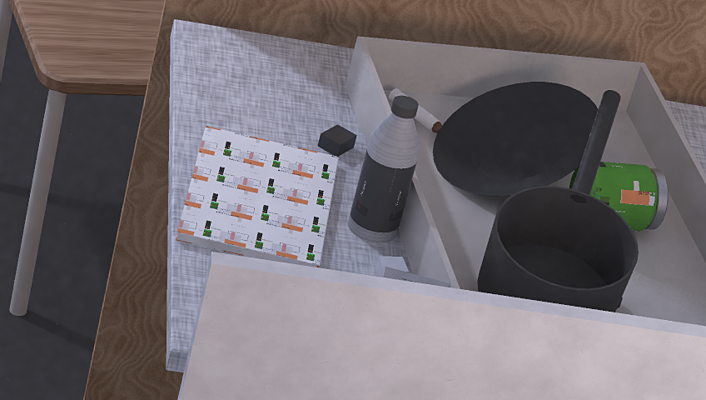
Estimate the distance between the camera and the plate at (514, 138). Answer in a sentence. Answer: Along the camera's viewing axis, the plate at (514, 138) is 10.7 ft out.
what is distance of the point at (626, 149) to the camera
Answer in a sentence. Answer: The range from the camera to the point at (626, 149) is 11.1 ft.
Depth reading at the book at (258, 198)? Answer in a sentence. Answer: From the lens, the book at (258, 198) is about 10.0 ft away.
